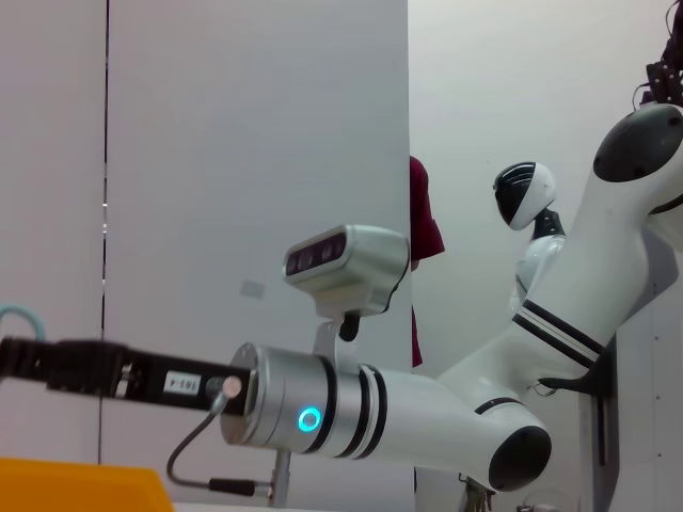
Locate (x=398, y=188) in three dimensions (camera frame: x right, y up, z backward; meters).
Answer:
(0.082, 0.090, -0.830)

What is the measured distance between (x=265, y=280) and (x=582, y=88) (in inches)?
81.90

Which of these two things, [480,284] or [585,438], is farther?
[480,284]

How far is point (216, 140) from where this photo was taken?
2.829 feet

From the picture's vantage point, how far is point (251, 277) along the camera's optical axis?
846mm

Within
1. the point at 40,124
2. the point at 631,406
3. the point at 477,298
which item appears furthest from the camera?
the point at 477,298

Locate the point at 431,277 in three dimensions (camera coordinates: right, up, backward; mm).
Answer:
(368, -73, -2454)

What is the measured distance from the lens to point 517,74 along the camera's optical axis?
2530mm

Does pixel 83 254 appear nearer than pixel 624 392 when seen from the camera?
Yes

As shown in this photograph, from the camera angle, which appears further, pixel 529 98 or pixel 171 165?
pixel 529 98

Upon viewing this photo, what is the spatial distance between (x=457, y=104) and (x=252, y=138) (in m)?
1.824

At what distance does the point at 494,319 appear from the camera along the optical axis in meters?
2.430

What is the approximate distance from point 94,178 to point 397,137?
0.398m

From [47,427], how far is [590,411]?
1.683 m

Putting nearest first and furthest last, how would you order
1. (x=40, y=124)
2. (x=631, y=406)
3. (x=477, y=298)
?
(x=40, y=124) → (x=631, y=406) → (x=477, y=298)

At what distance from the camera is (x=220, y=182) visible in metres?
0.859

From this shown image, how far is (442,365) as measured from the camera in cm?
244.2

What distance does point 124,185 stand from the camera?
0.871 metres

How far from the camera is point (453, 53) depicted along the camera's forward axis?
2.555 meters

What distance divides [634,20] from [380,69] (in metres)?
2.116

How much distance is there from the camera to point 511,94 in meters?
2.522

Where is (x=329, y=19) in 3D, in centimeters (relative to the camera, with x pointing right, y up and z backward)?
(-0.7, 31.2, -85.3)

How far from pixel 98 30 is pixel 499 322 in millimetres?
1894
